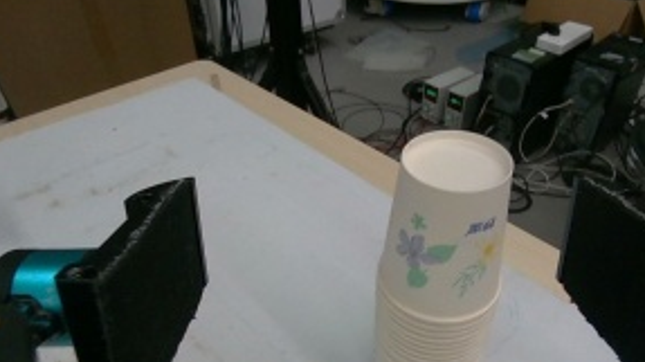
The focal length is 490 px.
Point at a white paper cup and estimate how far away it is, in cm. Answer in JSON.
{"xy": [441, 259], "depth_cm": 23.6}
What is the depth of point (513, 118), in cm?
153.9
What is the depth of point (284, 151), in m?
0.577
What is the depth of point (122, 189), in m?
0.526
